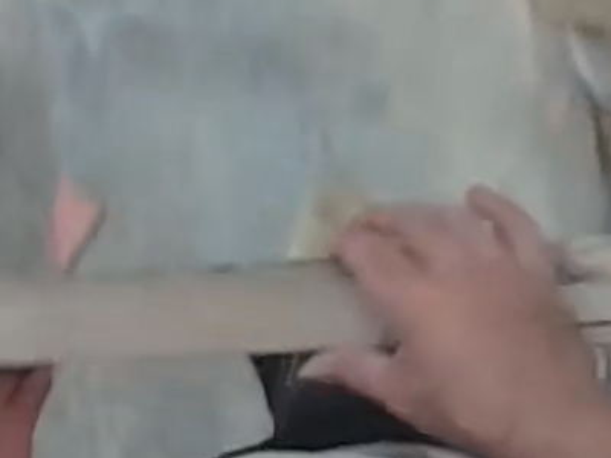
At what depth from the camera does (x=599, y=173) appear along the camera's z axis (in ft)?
4.49

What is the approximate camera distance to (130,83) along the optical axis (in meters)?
1.38

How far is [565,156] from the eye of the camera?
1372 mm

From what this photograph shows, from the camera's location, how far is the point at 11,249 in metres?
1.39

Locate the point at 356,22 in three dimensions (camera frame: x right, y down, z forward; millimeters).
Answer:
(58, -280, 1397)

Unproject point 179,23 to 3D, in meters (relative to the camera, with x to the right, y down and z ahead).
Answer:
(-0.178, -0.289, 1.377)

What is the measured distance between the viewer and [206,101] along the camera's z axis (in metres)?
1.38

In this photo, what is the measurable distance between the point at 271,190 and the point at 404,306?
2.977ft

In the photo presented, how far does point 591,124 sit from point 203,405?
23.71 inches

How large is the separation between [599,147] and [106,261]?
646mm

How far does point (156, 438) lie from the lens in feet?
4.40

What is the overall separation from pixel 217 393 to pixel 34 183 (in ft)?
1.32

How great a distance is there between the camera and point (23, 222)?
1.39m

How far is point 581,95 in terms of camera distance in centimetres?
136.8

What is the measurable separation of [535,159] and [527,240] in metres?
0.87

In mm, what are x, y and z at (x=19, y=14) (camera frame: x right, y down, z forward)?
(-414, -317, 1378)

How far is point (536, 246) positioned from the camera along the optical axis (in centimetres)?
52.2

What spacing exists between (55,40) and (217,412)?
57.9 centimetres
